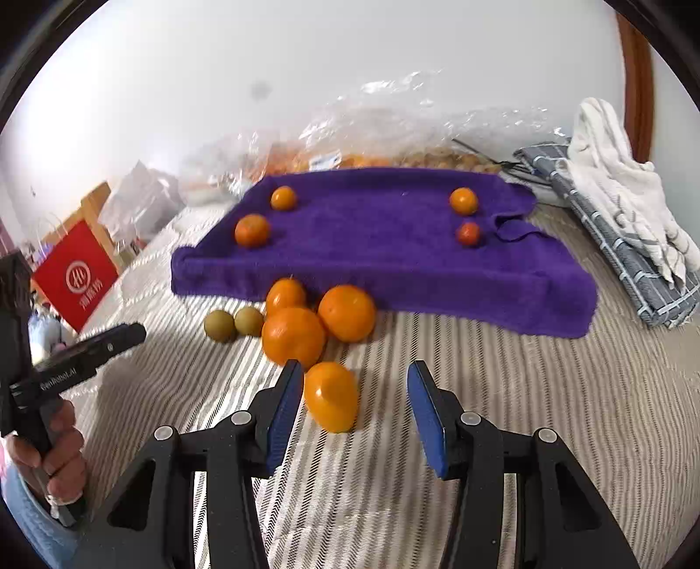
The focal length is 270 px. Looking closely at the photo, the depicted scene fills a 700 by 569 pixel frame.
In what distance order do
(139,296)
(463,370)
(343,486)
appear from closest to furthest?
(343,486), (463,370), (139,296)

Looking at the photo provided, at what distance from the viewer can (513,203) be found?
0.765ft

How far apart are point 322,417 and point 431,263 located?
0.157 metres

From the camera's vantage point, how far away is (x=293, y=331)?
16.0cm

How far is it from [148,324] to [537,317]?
366 millimetres

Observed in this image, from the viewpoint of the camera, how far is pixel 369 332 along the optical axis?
0.599 feet

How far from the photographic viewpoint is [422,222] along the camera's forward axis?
27.6cm

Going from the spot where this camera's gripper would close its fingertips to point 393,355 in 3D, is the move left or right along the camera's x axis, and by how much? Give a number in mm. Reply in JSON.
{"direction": "right", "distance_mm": 25}

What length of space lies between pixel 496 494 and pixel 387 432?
0.102m

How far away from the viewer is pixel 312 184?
353 millimetres

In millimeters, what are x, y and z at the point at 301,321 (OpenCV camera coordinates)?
(-33, 15, 164)

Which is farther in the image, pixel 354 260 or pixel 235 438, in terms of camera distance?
pixel 354 260

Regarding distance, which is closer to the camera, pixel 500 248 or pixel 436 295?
pixel 436 295

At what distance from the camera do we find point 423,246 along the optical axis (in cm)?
24.7

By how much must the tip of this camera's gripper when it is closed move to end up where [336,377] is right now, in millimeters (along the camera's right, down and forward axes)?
(-11, 7, 13)

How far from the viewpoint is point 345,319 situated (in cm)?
17.3

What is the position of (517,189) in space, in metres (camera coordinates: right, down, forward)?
(0.205, -0.136, 0.276)

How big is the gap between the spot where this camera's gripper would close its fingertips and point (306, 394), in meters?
0.038

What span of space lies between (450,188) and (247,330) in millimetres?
283

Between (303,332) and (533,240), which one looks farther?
(533,240)

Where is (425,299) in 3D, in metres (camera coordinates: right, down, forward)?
(0.050, 0.002, 0.190)

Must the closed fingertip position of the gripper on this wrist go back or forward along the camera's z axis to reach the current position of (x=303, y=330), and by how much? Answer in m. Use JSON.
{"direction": "forward", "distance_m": 0.033}

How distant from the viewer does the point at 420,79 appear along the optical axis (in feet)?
0.991

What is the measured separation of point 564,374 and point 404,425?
119 millimetres

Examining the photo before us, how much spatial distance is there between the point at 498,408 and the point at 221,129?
664mm

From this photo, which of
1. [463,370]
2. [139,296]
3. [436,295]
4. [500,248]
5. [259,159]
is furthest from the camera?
[259,159]

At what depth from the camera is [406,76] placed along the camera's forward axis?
0.310 meters
